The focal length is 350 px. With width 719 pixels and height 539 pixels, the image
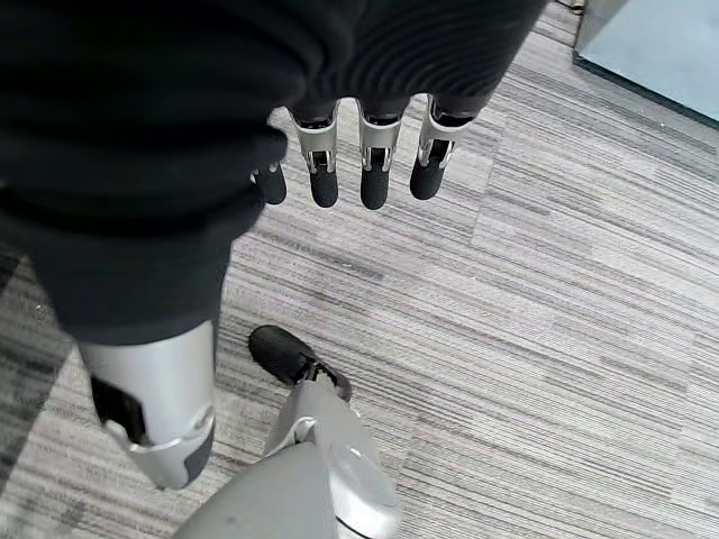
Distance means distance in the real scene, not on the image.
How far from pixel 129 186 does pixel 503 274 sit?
0.671 metres

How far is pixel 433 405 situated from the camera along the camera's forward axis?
599 mm

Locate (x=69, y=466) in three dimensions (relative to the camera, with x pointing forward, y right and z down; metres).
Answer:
(0.546, -0.421, 0.280)

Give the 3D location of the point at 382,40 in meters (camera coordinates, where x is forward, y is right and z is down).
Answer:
(0.067, 0.008, -0.046)

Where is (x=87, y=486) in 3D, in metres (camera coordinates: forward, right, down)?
(0.542, -0.390, 0.309)

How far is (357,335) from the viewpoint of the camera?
24.21 inches

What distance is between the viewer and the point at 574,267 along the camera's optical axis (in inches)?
26.07

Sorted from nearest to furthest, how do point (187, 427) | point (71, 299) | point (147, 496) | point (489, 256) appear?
point (71, 299), point (187, 427), point (147, 496), point (489, 256)

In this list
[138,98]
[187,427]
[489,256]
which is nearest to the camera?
[138,98]

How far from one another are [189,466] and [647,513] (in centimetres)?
78.8

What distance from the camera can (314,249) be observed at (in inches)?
25.16

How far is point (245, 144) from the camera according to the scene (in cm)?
6.5

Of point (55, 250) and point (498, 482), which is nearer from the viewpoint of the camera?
point (55, 250)

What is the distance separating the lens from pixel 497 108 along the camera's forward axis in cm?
71.8

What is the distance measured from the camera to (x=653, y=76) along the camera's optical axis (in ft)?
2.394

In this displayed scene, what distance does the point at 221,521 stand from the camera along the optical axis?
0.127 meters

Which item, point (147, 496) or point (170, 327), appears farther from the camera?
point (147, 496)

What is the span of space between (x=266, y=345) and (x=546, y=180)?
2.014 feet

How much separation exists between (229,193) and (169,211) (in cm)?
1.4

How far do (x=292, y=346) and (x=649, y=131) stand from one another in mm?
839

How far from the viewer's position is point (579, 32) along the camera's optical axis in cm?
75.9

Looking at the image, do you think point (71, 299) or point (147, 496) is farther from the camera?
point (147, 496)

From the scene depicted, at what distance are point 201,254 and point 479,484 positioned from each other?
0.647 metres
